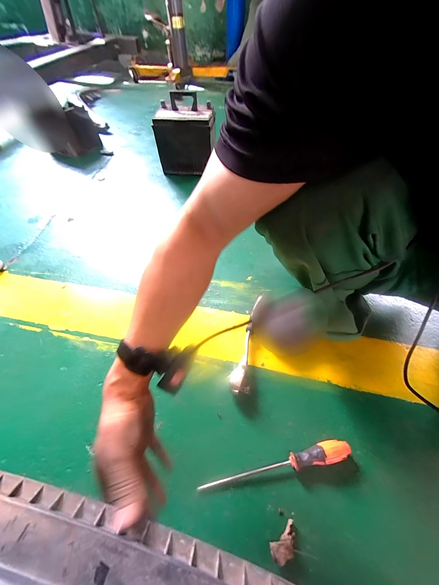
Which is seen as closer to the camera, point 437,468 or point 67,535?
point 67,535

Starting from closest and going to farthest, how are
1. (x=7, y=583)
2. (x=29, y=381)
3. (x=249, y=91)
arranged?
(x=249, y=91), (x=7, y=583), (x=29, y=381)

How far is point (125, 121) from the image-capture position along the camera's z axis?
1272 mm

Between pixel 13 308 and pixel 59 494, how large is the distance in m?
0.54

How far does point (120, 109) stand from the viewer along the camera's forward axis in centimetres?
136.6

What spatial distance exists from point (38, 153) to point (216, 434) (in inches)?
55.38

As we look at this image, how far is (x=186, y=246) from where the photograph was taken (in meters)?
0.26

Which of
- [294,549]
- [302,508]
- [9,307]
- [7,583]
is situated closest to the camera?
[7,583]

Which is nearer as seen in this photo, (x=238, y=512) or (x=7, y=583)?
(x=7, y=583)

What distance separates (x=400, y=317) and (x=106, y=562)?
703 mm

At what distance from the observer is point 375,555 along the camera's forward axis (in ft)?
1.08

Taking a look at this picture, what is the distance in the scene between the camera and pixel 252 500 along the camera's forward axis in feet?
1.21

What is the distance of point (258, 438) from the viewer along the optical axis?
41.9 centimetres

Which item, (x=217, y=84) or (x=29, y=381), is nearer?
(x=29, y=381)

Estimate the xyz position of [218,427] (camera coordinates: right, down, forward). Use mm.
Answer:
(-1, 273, 434)

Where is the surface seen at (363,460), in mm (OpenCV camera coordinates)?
(269, 313, 401)

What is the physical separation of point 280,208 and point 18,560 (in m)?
0.39

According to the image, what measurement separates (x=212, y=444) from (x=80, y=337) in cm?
39.3

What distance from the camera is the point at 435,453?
404mm

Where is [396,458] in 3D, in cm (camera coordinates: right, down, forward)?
(32.9, 31.0, 40.1)

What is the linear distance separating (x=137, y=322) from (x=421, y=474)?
56.3cm

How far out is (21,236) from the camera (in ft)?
2.42

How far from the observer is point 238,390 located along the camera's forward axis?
1.428 feet
